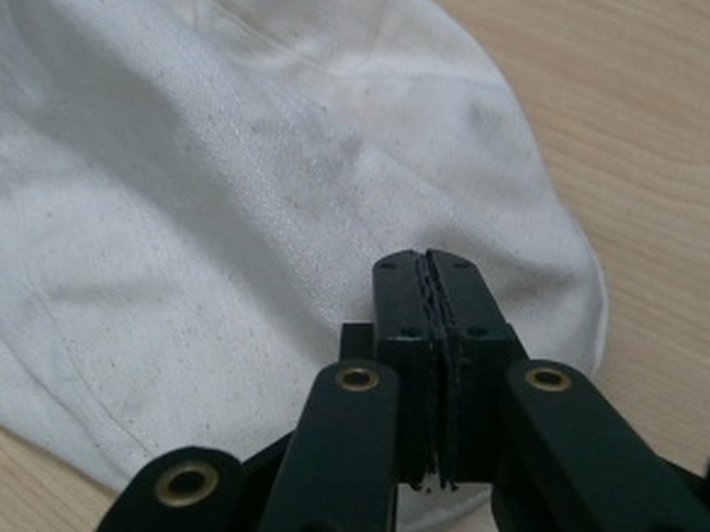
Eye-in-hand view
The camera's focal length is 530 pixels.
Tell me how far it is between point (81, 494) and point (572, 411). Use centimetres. 13.2 centimetres.
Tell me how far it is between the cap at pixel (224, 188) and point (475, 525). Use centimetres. 11.6 centimetres.
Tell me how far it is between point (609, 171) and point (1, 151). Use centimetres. 22.6 centimetres.
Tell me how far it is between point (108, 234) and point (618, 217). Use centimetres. 17.5 centimetres.
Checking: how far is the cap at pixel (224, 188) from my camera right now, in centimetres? 16.3 centimetres.
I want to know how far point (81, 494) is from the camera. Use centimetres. 14.0 centimetres.
